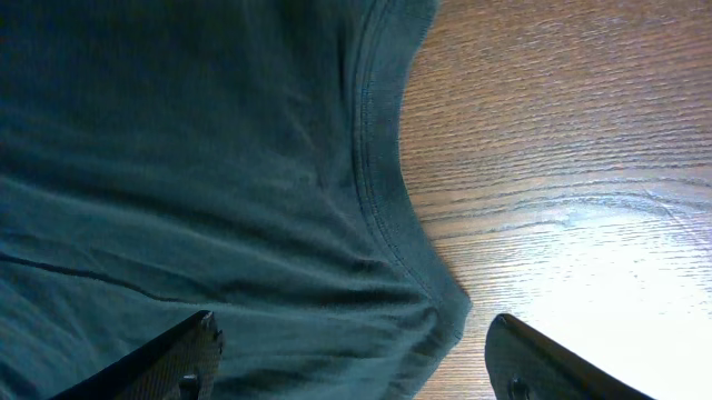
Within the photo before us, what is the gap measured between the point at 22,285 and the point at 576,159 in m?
0.356

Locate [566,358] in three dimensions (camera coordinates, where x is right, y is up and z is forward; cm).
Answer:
(4.0, -3.0, 6.7)

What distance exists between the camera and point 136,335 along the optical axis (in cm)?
24.9

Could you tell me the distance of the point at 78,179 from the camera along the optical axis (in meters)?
0.218

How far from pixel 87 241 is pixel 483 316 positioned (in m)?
0.251

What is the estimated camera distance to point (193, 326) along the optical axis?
3.19 inches

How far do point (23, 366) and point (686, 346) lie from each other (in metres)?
0.443

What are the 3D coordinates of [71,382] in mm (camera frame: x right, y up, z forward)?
(-217, -142, 277)

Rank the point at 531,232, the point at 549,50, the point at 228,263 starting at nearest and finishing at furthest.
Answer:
the point at 549,50
the point at 531,232
the point at 228,263

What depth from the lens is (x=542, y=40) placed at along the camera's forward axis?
16.0 cm

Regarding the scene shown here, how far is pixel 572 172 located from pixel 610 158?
1.7 centimetres

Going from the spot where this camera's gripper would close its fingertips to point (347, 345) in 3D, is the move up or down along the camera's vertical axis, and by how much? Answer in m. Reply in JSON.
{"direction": "down", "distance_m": 0.055}

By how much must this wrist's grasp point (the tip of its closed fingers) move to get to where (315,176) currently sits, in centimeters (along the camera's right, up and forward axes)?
(-2.0, 4.7, 9.8)

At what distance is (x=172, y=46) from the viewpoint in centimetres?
18.4

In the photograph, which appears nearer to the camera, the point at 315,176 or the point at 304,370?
the point at 315,176

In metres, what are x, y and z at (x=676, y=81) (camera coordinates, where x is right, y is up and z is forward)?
(0.141, 0.051, 0.156)

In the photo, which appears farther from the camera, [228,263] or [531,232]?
[228,263]

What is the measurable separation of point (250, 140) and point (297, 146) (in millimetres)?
26

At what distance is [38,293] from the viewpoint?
25.0cm

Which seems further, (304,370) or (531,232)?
(304,370)

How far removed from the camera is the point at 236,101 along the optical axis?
187 millimetres

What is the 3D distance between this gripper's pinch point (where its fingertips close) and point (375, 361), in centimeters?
14.4

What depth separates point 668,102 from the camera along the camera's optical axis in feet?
0.520

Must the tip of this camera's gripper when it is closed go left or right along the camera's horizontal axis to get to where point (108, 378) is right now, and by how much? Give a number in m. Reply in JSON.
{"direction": "left", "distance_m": 0.040}

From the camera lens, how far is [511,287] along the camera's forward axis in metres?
0.195

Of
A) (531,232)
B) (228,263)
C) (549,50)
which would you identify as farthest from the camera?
(228,263)

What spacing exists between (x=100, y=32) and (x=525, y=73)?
0.216m
